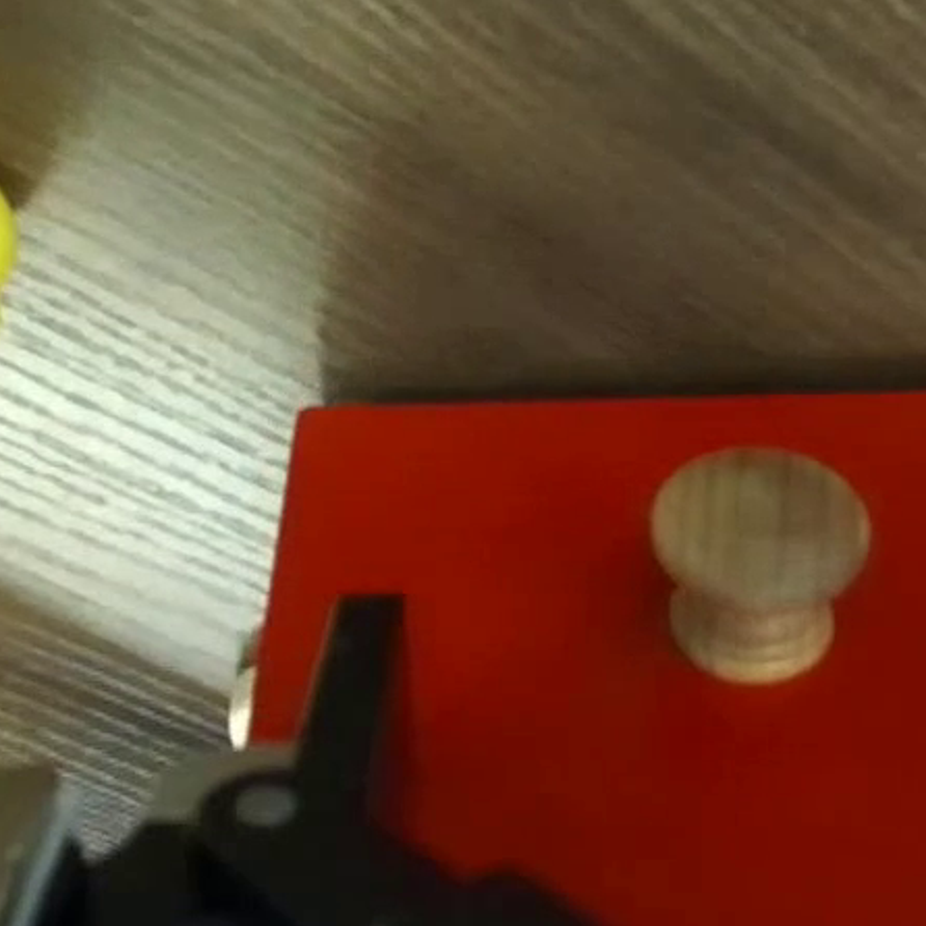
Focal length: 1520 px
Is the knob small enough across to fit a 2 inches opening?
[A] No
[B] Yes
[B] Yes
